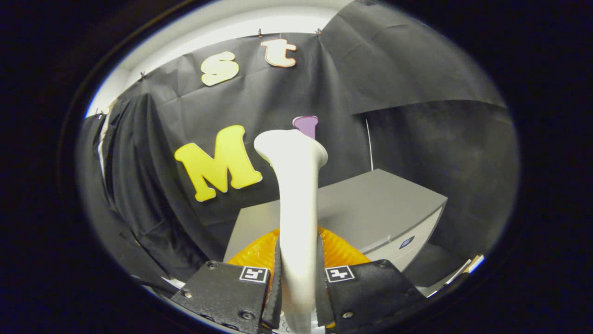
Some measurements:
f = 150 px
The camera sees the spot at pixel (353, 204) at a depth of 35.9 cm.
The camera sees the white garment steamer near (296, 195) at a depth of 12.7 cm.
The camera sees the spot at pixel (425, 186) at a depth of 45.8 cm.
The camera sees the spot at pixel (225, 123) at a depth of 56.7 cm.
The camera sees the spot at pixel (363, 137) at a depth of 76.9 cm.
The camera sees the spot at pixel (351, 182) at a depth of 49.3 cm.
